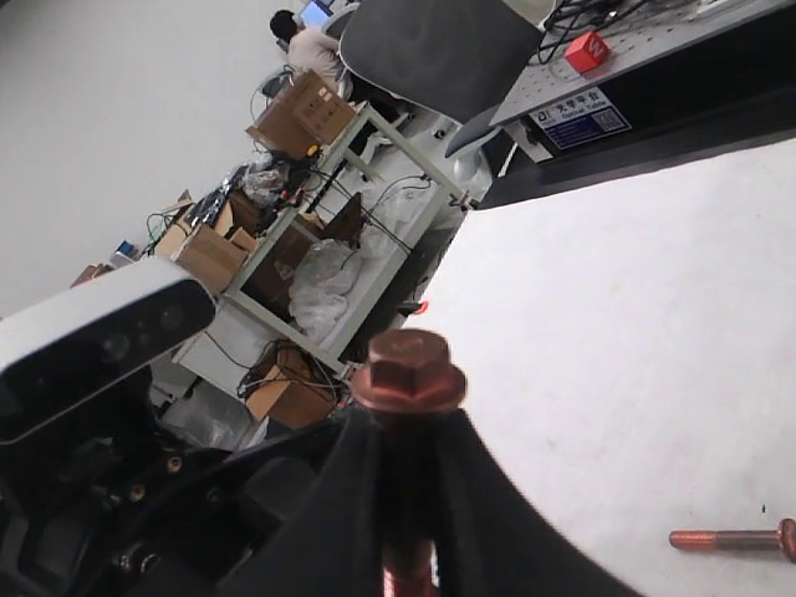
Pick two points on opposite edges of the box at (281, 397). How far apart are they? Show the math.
Actual size ≈ 28.1 cm
Opposite edges: (255, 417), (311, 376)
Size in the image = √((311 - 255)² + (417 - 376)²) = 69 px
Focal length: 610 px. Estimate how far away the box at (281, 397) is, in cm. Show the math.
Depth = focal length × actual size / size in the image = 610 × 28.1 / 69 = 248.4 cm
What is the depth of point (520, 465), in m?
0.471
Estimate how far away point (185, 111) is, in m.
3.813
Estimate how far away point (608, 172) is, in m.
0.651
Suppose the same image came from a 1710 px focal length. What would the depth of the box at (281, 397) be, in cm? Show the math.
Depth = focal length × actual size / size in the image = 1710 × 28.1 / 69 = 696.4 cm
